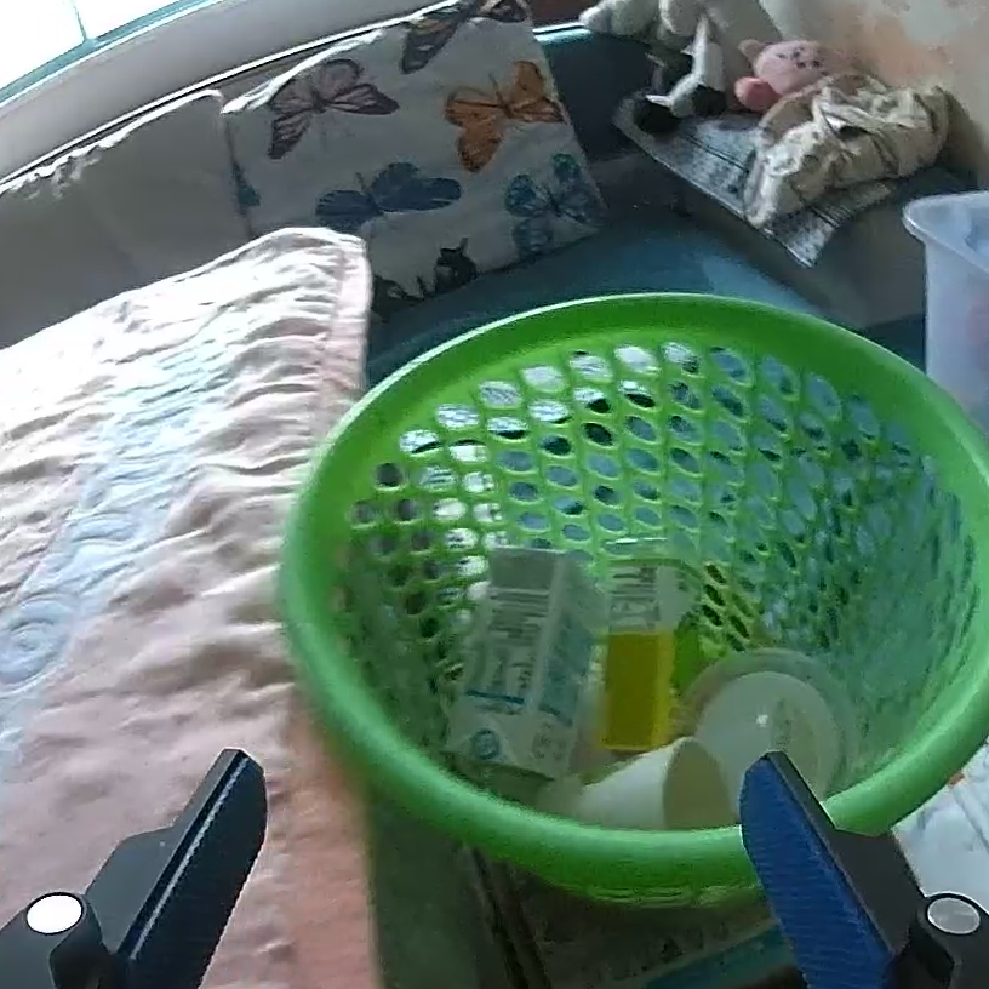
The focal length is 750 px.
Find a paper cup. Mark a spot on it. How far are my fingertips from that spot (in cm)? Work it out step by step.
Where the fingertips would meet: at (508, 771), depth ≈ 12.9 cm
Paper cup: at (675, 787), depth ≈ 29.6 cm
Ahead = object depth - fingertip depth = 29.6 - 12.9 = 16.7 cm
Right of the fingertips ≈ 7.1 cm
Down from the fingertips ≈ 5.6 cm
Distance = sqrt(ahead^2 + right^2 + down^2) = sqrt(16.7^2 + 7.1^2 + 5.6^2) = 19.0 cm
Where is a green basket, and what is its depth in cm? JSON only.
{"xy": [850, 519], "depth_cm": 32.8}
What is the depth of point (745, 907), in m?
0.372
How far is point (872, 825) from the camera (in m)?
0.161
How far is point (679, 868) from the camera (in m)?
0.165
